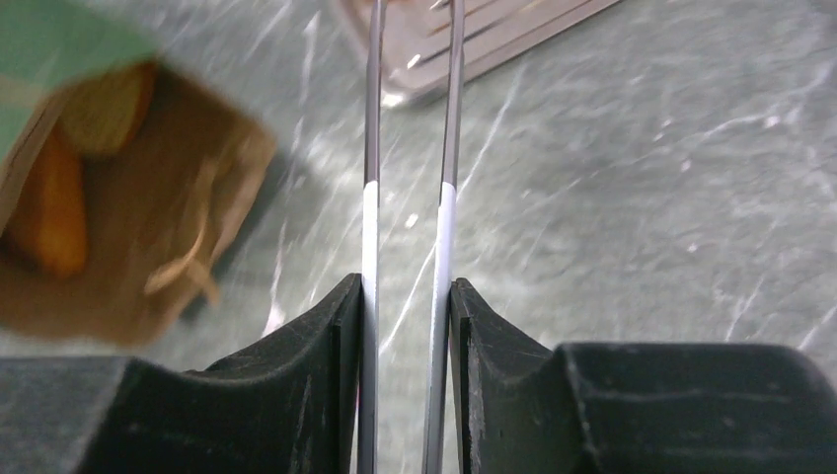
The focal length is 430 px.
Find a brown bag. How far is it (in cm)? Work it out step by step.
Pixel: (170, 195)
Edge pixels: (54, 339), (247, 118)
Span in pixels = √((247 − 54)² + (339 − 118)²) = 293 px
True span ≈ 26.0 cm
Distance = focal length × true span ÷ span in pixels = 430 × 26.0 ÷ 293 = 38.2 cm
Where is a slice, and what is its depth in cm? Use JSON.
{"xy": [44, 236], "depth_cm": 36.8}
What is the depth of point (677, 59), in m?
0.360
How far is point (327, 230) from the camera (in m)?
0.379
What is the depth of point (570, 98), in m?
0.368
